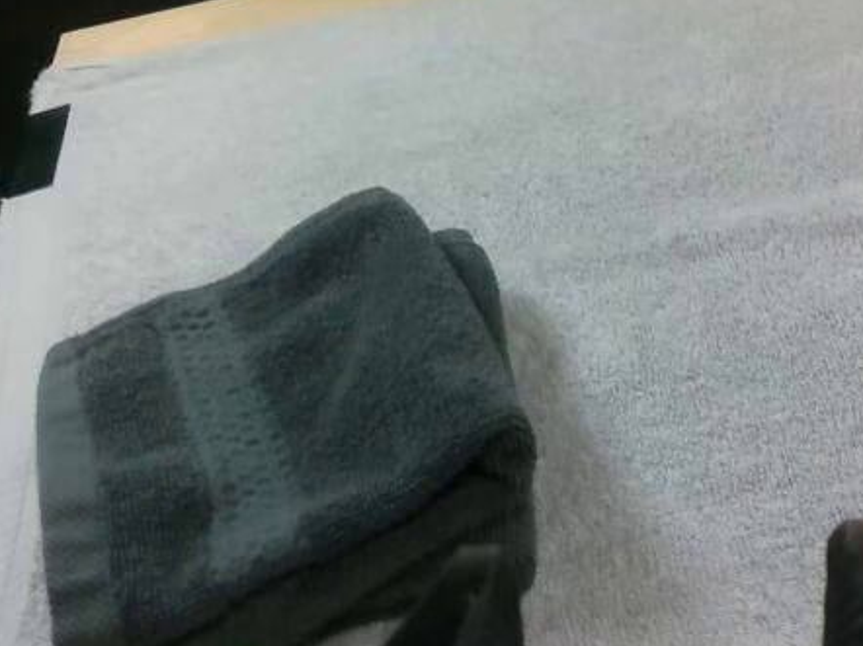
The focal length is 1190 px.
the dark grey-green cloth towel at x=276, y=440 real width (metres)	0.142
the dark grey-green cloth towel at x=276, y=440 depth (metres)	0.379
